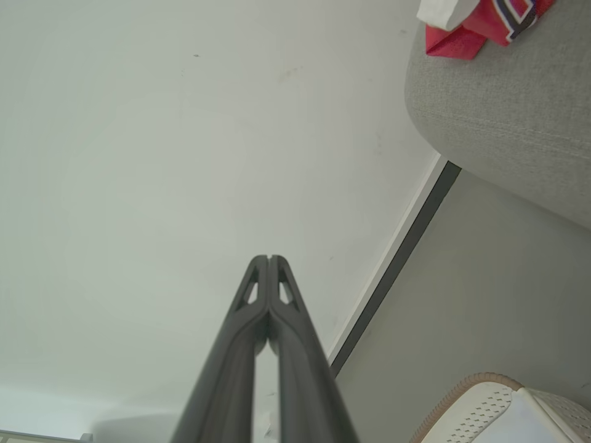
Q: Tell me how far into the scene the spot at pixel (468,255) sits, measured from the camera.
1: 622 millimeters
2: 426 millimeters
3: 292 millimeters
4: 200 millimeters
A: 1
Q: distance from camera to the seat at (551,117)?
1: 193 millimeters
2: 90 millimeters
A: 1
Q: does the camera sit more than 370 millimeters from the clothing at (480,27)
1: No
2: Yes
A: 1
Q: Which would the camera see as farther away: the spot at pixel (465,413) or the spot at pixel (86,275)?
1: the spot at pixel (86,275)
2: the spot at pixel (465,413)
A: 1
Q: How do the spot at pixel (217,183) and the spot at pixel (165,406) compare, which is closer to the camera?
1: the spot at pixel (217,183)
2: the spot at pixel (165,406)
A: 1
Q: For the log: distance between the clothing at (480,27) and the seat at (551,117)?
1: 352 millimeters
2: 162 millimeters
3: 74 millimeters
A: 3
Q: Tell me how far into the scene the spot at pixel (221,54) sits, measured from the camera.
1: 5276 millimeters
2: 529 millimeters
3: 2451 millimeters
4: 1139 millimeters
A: 2
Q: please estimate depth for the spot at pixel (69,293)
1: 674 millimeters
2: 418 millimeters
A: 1
